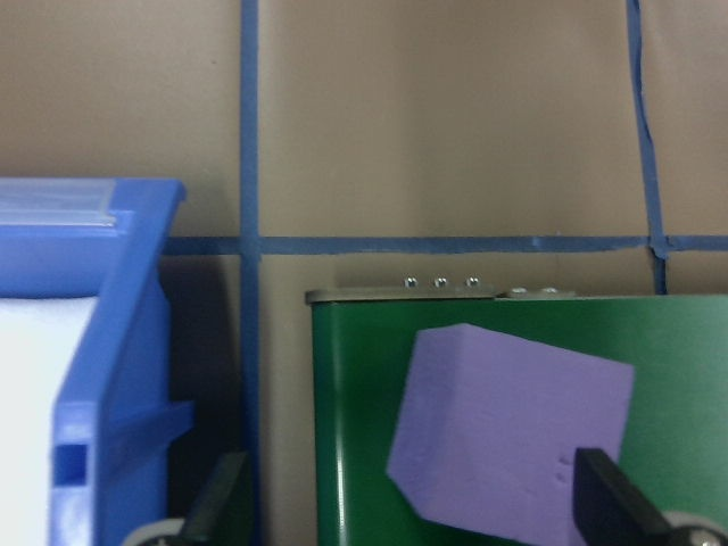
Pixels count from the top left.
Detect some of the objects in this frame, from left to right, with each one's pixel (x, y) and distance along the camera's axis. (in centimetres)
- blue plastic bin: [115, 422], 16.9 cm
- green metal box: [675, 448], 22.7 cm

